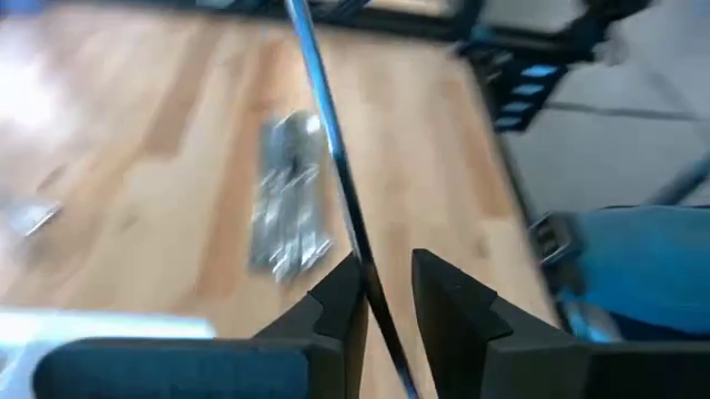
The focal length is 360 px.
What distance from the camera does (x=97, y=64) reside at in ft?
1.57

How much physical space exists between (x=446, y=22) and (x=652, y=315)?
63.2 centimetres

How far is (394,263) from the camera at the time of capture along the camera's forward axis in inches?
14.90

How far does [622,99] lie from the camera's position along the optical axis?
2.46m

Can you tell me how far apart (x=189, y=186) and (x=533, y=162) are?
187.5cm

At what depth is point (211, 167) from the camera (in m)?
0.41

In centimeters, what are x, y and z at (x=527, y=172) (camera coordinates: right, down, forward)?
(86.9, -15.6, 183.0)

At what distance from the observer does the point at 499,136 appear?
0.54m

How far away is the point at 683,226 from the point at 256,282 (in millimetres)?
729

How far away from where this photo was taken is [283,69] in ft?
1.77

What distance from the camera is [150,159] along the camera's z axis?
0.40 m

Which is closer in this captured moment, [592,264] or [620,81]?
[592,264]

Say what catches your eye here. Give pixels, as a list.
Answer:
- long thin knife (342, 171)

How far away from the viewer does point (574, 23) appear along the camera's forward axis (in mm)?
697

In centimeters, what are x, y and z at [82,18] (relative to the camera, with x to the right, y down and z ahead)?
(-41.1, -27.6, 53.2)

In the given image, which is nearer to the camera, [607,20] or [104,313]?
[104,313]

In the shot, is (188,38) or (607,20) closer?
(188,38)

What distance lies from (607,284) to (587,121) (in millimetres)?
2008
